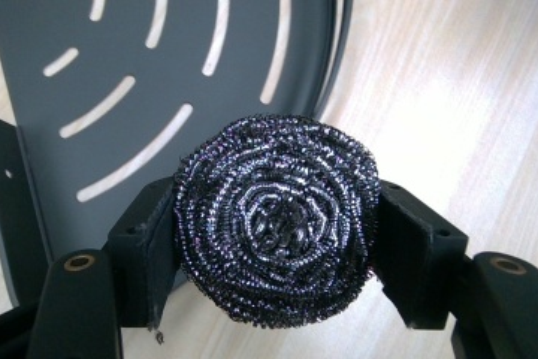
Question: If the dark slotted corner tray located at <42, 27> were nudged toward the picture's centre line, which way would it travel, left or right?
Answer: right

Question: Relative to the dark slotted corner tray located at <42, 27>, is steering to the right a move away from or toward it?
Answer: away from

